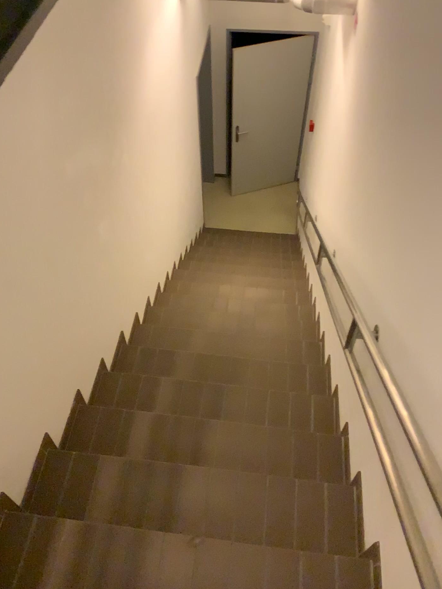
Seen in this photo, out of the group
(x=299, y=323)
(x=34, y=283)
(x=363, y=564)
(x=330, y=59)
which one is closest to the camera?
(x=363, y=564)

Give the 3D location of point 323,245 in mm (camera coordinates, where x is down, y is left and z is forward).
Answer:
(-321, -667, 3291)

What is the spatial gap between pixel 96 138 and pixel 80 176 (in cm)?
25

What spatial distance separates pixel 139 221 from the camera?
3086 mm

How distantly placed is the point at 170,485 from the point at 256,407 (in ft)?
2.27

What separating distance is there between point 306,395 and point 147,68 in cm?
205

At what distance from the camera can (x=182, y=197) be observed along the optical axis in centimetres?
464

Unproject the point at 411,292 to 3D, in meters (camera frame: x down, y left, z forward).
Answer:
(0.00, -0.55, 1.45)

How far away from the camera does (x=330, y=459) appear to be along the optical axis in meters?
2.09

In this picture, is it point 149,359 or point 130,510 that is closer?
point 130,510

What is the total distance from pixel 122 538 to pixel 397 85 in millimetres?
1781

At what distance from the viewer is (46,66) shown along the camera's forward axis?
1.65 m

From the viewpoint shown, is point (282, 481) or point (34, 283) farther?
point (282, 481)

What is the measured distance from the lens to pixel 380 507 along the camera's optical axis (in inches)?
62.7

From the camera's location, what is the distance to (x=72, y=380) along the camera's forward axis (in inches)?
85.1

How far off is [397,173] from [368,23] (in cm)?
124

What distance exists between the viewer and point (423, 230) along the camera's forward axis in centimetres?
139

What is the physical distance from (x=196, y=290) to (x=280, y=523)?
236cm

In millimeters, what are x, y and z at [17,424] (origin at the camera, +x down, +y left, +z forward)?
(422, 661, 1645)

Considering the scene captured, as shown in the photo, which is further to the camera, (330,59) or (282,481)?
(330,59)

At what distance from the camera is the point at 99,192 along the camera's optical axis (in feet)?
7.44

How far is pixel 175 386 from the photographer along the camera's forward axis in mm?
2561

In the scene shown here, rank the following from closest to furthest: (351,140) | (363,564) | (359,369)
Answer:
(363,564)
(359,369)
(351,140)
